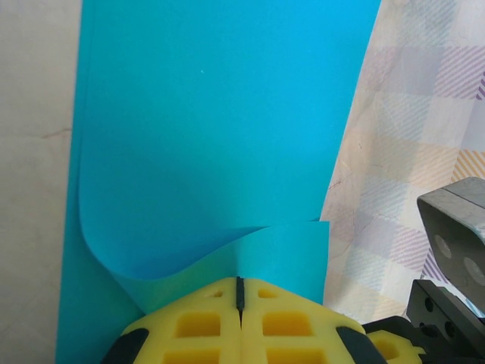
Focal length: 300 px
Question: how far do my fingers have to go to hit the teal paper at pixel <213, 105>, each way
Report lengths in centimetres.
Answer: Left by 0.7cm, up by 5.8cm, forward by 0.1cm.

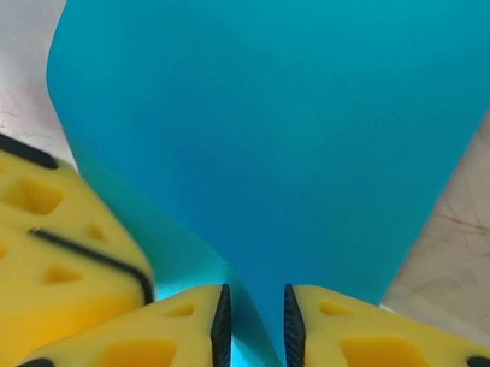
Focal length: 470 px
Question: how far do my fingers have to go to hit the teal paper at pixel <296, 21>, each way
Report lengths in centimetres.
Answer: Right by 0.7cm, up by 5.2cm, forward by 2.1cm.

